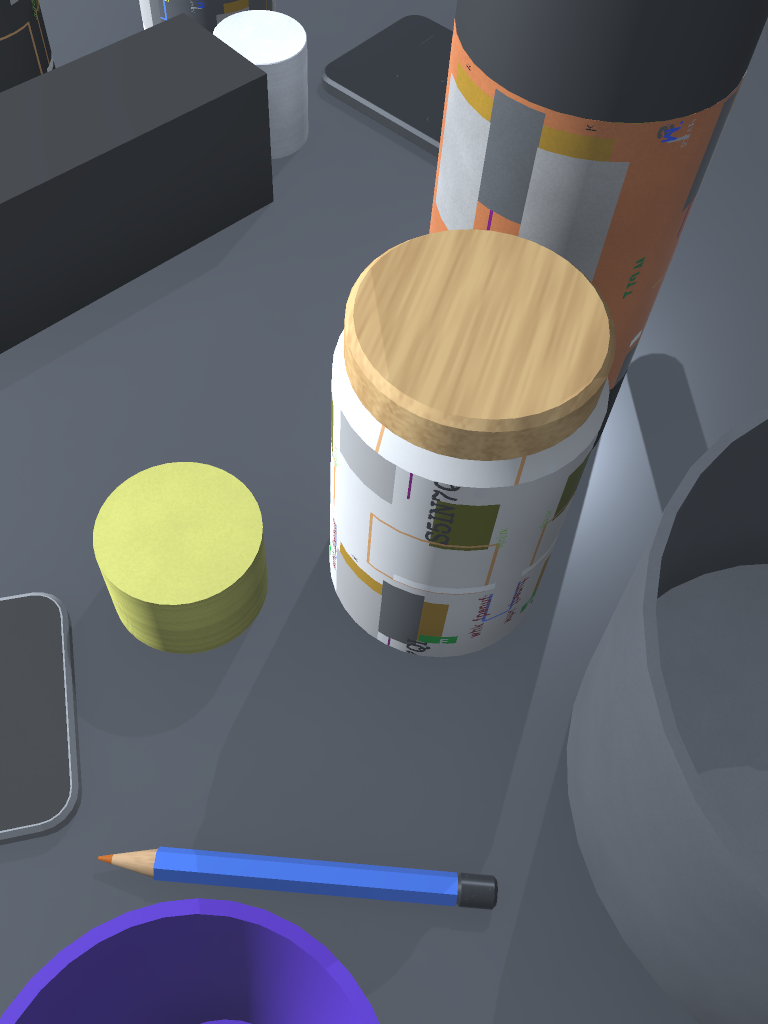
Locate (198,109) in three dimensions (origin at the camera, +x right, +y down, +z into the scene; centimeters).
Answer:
(-7.0, -15.2, 36.8)

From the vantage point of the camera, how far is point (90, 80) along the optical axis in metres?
0.372

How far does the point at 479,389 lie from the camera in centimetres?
22.1

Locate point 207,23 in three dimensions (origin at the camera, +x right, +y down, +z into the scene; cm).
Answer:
(-8.2, -22.6, 45.1)

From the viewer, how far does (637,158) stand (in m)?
0.241

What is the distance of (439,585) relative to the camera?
0.891 ft

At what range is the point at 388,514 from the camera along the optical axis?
252 millimetres

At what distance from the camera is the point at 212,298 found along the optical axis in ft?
1.308

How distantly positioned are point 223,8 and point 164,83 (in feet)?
0.328

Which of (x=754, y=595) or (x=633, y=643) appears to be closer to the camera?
(x=633, y=643)

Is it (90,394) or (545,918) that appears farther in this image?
(90,394)

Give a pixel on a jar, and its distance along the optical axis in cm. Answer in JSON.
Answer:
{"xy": [460, 433], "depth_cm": 21.8}

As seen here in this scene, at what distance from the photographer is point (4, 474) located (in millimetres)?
348

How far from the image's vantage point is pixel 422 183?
444 mm

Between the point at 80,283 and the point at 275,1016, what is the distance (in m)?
0.273

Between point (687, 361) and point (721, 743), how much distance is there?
16.2 centimetres

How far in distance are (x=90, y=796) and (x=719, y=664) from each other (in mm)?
201

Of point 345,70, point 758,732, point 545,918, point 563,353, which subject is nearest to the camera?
point 563,353
